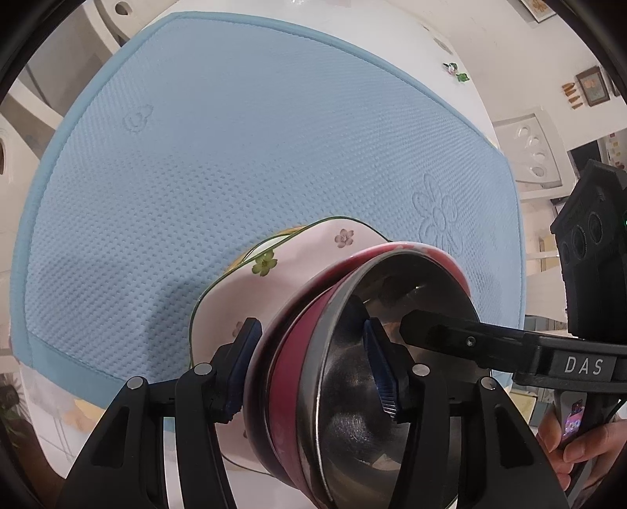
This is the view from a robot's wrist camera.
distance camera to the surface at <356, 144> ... 22.2 centimetres
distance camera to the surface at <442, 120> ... 29.1 centimetres
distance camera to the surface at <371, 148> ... 22.9 centimetres
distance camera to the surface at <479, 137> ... 33.6 centimetres
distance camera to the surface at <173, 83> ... 16.2 centimetres
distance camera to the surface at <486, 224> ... 29.6 centimetres
